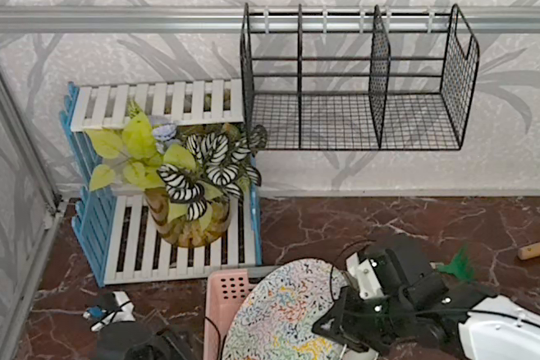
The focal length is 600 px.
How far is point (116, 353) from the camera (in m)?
0.596
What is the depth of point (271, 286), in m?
0.983
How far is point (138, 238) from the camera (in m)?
1.141
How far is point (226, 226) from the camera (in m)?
1.151
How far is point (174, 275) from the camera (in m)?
1.094
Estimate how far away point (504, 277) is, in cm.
110.8
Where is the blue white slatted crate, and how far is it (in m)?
(116, 241), 1.138 m
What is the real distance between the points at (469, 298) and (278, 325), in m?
0.354
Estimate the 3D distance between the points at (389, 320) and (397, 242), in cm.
10.1
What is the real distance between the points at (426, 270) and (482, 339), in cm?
11.4
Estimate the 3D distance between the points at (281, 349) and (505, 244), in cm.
51.7
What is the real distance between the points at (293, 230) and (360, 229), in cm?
13.1
